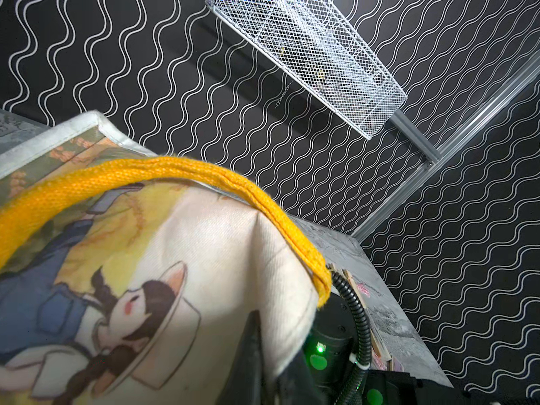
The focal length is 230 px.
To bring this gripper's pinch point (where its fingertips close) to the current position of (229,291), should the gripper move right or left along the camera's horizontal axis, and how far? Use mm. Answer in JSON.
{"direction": "left", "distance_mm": 21}

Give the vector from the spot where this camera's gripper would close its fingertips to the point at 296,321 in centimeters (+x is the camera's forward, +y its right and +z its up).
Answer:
(-2.1, 0.8, 1.0)

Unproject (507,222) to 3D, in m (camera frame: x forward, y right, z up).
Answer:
(0.567, 0.601, -0.048)

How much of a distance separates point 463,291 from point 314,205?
0.446 metres

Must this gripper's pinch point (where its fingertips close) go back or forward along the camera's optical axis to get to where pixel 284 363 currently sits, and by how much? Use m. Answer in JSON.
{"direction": "back", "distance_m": 0.032}

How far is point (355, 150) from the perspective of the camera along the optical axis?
0.645 m

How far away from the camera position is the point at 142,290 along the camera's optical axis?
0.375ft

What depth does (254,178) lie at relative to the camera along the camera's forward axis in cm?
60.7

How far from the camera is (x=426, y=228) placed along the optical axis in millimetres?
715

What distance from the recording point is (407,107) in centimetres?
59.8

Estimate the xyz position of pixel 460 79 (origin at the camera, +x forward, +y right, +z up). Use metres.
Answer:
(0.581, 0.508, 0.307)

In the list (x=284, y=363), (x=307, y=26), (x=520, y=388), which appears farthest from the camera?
(x=520, y=388)

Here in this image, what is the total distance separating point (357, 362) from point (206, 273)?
0.164 metres

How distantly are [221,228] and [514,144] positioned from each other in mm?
839

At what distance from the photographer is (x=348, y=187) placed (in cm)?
72.5

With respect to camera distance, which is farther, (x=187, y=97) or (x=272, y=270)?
(x=187, y=97)

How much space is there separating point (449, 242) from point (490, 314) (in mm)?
180

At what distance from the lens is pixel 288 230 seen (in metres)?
0.109

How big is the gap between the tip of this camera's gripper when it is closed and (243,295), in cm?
1.9

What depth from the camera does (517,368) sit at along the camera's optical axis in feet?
1.650

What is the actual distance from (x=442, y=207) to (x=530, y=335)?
0.323 m

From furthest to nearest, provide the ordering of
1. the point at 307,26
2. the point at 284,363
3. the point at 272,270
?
the point at 307,26, the point at 272,270, the point at 284,363

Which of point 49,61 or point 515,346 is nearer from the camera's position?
point 49,61

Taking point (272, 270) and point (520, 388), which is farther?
point (520, 388)

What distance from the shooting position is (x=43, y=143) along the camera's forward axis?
0.484 feet

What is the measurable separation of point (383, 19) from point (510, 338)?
719 mm

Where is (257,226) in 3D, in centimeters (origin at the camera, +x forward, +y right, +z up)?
(11.5, -0.6, -1.1)
